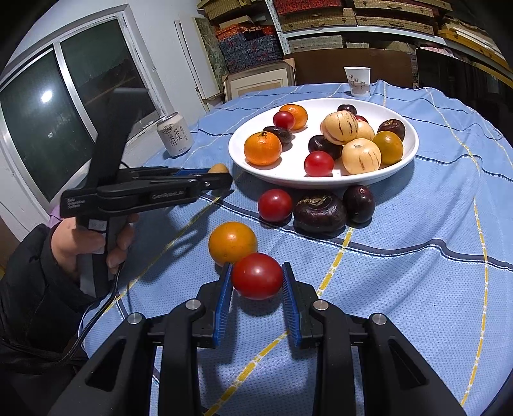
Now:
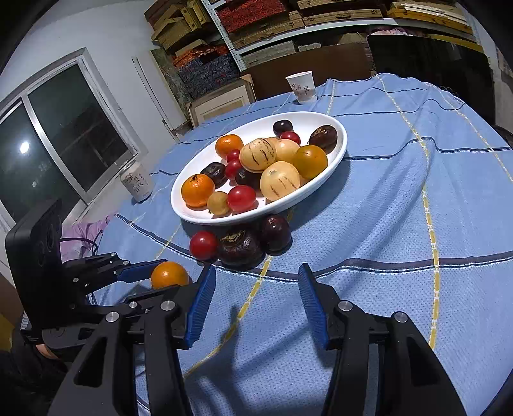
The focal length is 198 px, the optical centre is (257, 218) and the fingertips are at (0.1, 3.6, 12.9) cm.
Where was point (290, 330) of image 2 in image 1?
[380, 304]
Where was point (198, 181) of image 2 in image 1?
[267, 138]
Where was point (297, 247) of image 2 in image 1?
[377, 223]
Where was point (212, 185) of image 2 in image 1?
[279, 147]
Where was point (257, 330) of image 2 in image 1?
[344, 303]
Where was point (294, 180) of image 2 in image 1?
[379, 158]
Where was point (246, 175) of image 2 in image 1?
[324, 144]
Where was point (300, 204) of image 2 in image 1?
[376, 184]
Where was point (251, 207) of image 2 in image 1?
[328, 176]
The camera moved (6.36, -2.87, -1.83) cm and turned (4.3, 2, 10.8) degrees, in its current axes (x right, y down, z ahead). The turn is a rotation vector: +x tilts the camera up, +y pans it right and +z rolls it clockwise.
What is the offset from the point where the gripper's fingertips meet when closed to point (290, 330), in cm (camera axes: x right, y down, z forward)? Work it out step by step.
Same point in image 1: (380, 304)
Lens distortion: too large to triangulate
Estimated depth ≈ 11.8 cm
Right of the camera ≈ 2.2 cm
Down from the camera ≈ 7.6 cm
Offset = (right, down, depth) - fingertips = (2.2, 7.6, 11.8) - (0.1, 3.6, 12.9) = (2.1, 4.0, -1.1) cm
Between the fingers? no
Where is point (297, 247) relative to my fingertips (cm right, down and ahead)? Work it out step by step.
Same point in image 1: (377, 223)
Lens distortion: too large to triangulate
Estimated depth ≈ 16.9 cm
Right of the camera = (x - centre x) × depth / focal length = (297 - 257) × 16.9 / 198 = 3.4 cm
Down from the camera = (y - centre y) × depth / focal length = (247 - 218) × 16.9 / 198 = 2.5 cm
Offset = (right, down, depth) - fingertips = (3.4, 2.5, 16.9) - (0.1, 3.6, 12.9) = (3.3, -1.1, 4.0) cm
Between the fingers? no
